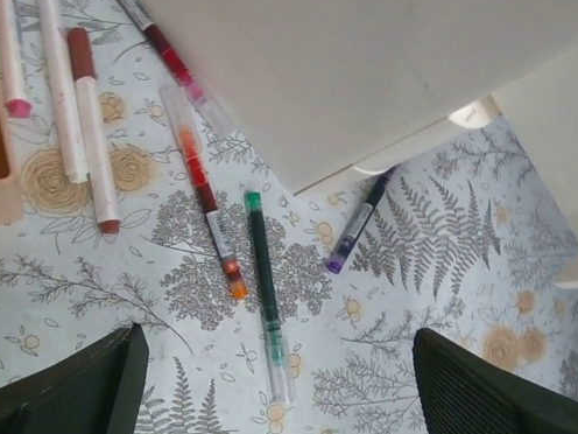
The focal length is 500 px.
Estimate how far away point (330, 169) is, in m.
0.304
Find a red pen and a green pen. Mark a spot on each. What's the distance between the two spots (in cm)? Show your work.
Red pen: pixel (177, 106), depth ≈ 31.6 cm
Green pen: pixel (276, 351), depth ≈ 33.1 cm
Offset across the image ≈ 16.9 cm
Depth offset = 33.1 − 31.6 = 1.5 cm
Straight-line distance = √(offset across the image² + depth offset²) = √(16.9² + 1.5²) = 17.0 cm
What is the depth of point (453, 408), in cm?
11.2
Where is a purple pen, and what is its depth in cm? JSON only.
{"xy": [352, 235], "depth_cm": 36.4}
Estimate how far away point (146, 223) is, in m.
0.309
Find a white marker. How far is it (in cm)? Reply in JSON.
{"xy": [57, 60], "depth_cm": 28.6}
